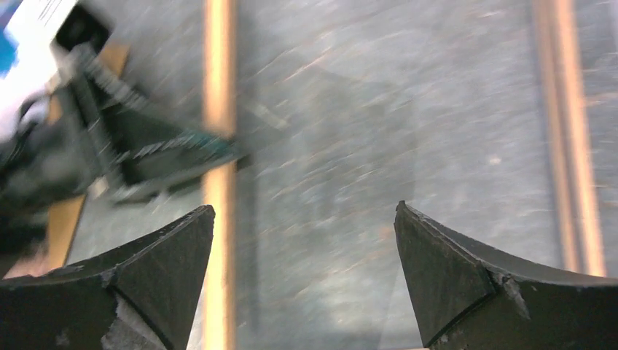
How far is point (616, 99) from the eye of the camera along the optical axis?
1.023 ft

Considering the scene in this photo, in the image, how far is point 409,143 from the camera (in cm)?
29.9

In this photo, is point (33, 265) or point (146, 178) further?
point (33, 265)

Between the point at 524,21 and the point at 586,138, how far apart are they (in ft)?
0.432

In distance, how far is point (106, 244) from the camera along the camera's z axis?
0.279 m

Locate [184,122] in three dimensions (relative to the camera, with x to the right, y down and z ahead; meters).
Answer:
(-0.083, -0.036, 0.212)

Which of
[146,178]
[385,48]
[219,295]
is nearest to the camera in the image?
[146,178]

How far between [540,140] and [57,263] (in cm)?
45.9

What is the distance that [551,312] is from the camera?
0.177 ft

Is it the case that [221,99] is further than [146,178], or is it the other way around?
[221,99]

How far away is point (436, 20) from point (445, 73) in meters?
0.056

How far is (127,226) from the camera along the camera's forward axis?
0.281 meters

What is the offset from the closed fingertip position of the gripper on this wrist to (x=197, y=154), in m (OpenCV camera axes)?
(-0.072, -0.031, 0.061)

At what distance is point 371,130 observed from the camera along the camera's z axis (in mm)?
299

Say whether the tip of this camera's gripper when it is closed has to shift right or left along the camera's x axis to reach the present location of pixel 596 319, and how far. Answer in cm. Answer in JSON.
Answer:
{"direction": "right", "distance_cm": 4.7}

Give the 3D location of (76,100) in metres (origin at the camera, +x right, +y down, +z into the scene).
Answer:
(-0.147, -0.048, 0.200)

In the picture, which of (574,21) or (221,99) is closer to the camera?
(221,99)

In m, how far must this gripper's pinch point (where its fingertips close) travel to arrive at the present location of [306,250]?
0.144

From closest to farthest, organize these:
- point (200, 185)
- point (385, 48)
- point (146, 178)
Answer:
point (146, 178) < point (200, 185) < point (385, 48)

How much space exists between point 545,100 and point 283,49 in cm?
26.3

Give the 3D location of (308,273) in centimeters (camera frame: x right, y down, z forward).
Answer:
(0.1, 8.7, 28.2)

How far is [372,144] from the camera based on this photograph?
0.976 feet

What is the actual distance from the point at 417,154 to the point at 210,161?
7.49 inches

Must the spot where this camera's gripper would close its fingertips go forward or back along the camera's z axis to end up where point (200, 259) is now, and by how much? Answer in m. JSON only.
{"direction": "back", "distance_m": 0.021}

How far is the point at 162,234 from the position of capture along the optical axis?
0.103m

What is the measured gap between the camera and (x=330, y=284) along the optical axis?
0.282 metres

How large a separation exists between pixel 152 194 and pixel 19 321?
0.192 meters
